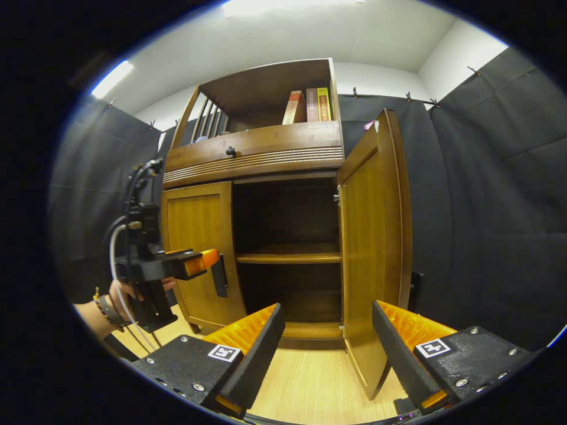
Operator: What depth does the camera see point (458,124) at?
(A) 117.7 cm
(B) 71.5 cm
Robot: (B) 71.5 cm
Operator: For this image, determine the depth of point (437,198).
(A) 19.7 cm
(B) 41.1 cm
(C) 85.8 cm
(D) 9.5 cm
Robot: (C) 85.8 cm
Operator: Tell me if point (166,179) is farther away than point (471,255).
(A) No
(B) Yes
Robot: (A) No
Operator: Let me know the depth of point (290,335).
(A) 140.5 cm
(B) 53.3 cm
(C) 228.3 cm
(D) 86.5 cm
Robot: (B) 53.3 cm
Operator: Which lies at a shorter distance from the camera: point (241,341) or point (427,254)?
(A) point (427,254)
(B) point (241,341)
Robot: (B) point (241,341)
